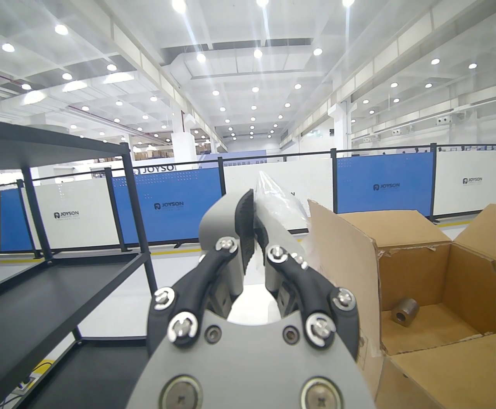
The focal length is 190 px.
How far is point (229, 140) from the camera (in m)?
7.40
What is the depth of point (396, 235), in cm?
40.7
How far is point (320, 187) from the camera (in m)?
2.44
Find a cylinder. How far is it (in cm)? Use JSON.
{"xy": [405, 311], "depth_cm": 34.9}
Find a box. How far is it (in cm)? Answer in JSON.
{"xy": [390, 256], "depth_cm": 38.3}
